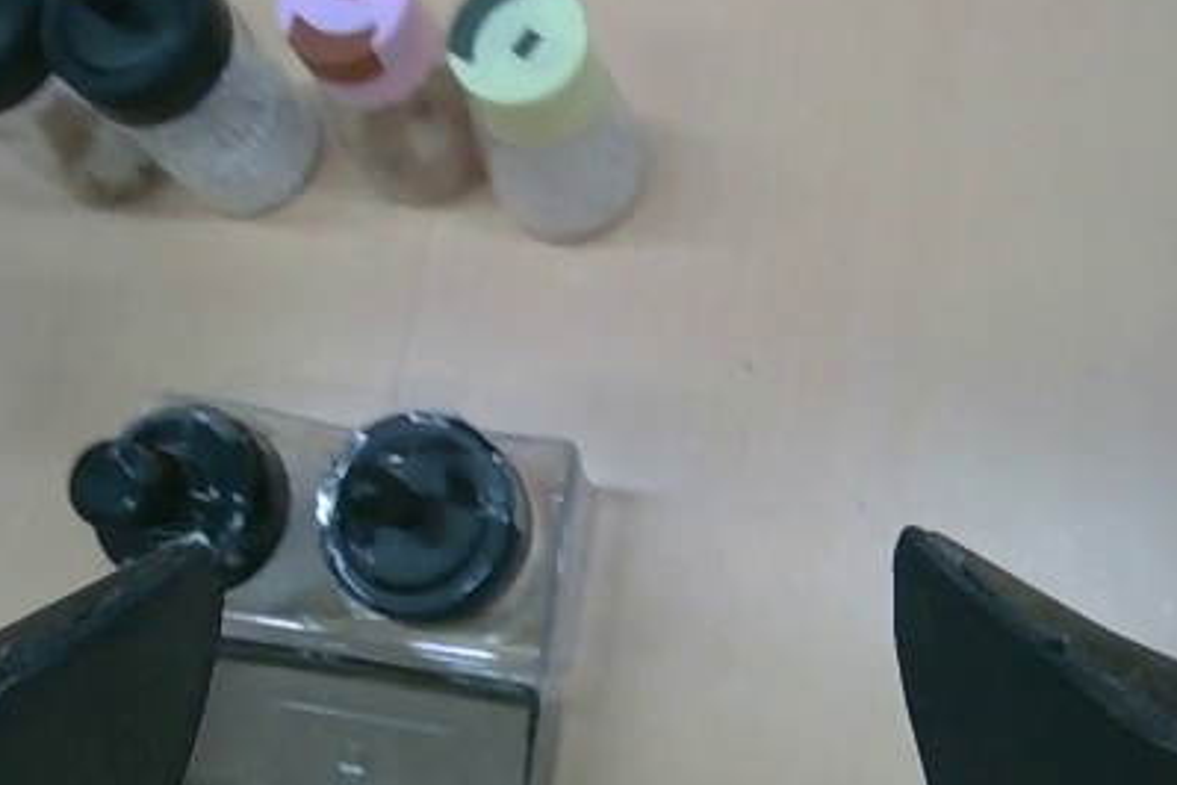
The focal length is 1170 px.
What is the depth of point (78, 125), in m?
0.450
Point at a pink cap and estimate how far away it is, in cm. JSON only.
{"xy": [355, 22], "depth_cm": 38.5}
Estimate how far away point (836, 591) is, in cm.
42.5
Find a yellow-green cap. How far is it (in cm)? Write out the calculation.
Pixel: (523, 60)
Edges: (460, 82), (589, 39)
Apparent size = √((589 - 460)² + (82 - 39)²) = 136 px
Real size ≈ 4.3 cm
Distance = focal length × real size / apparent size = 1170 × 4.3 / 136 = 37.0 cm
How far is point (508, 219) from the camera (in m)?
0.477
